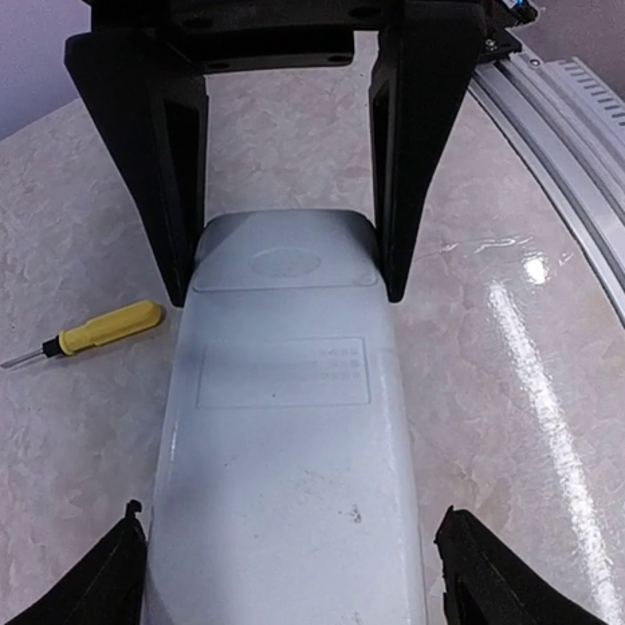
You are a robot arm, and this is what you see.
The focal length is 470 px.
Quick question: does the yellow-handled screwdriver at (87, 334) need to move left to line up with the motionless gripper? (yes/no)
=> no
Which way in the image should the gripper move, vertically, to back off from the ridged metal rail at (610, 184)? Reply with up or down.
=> down
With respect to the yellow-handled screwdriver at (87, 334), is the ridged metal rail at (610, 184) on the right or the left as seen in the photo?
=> right
